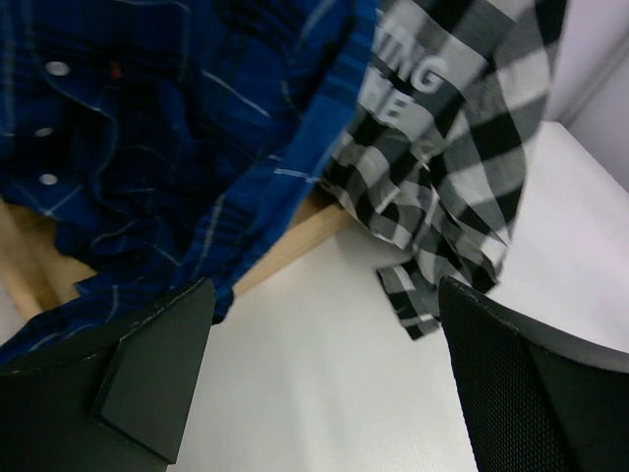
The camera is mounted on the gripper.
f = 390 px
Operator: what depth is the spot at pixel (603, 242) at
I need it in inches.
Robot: 26.5 in
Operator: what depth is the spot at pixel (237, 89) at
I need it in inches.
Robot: 10.3 in
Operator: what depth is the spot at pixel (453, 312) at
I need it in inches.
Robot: 5.1 in
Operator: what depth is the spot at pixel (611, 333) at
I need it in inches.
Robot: 21.4 in
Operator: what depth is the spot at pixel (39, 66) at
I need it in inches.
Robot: 11.4 in
